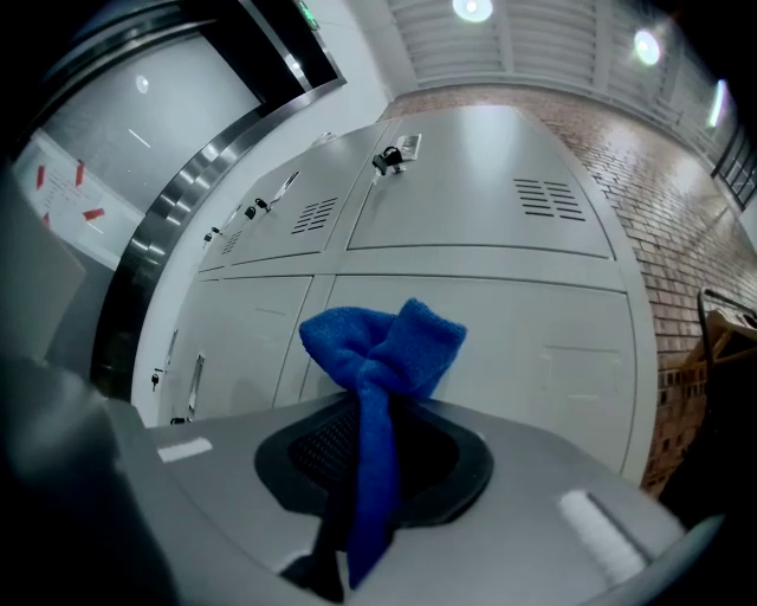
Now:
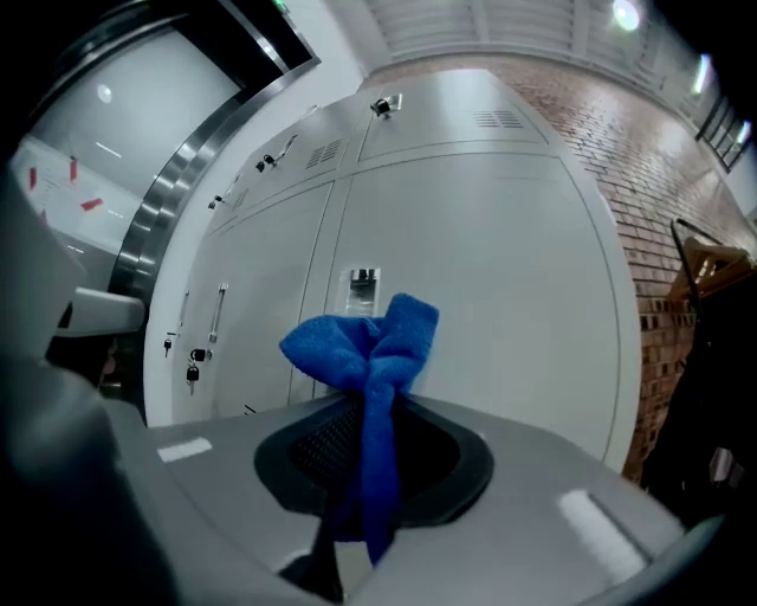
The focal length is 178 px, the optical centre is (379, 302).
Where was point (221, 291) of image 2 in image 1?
[200, 359]
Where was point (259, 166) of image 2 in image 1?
[249, 211]
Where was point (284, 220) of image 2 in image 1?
[257, 311]
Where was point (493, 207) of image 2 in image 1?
[518, 411]
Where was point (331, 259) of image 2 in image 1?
hidden
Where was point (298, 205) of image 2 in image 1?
[273, 295]
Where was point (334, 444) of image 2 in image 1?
on the gripper
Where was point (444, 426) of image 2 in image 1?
on the gripper
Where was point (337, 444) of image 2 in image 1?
on the gripper
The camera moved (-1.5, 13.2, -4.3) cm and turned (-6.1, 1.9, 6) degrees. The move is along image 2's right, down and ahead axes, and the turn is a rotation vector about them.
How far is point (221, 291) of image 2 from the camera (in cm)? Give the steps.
In image 1: (200, 359)
Lens distortion: too large to triangulate
Depth by eye ≈ 27.1 cm
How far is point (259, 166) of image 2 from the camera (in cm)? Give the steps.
In image 1: (249, 211)
Lens distortion: too large to triangulate
Depth by eye ≈ 30.8 cm
